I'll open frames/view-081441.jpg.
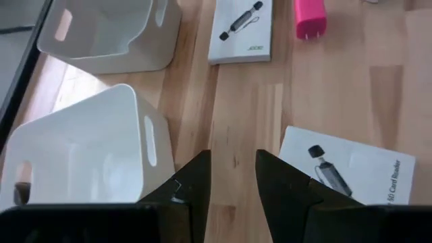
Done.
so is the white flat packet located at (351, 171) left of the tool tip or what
no
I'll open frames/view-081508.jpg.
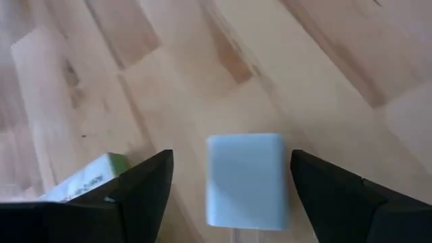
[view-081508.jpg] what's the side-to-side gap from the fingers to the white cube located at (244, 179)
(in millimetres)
right 3 millimeters
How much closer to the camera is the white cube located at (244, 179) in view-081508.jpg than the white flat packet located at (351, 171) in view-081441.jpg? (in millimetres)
113 millimeters
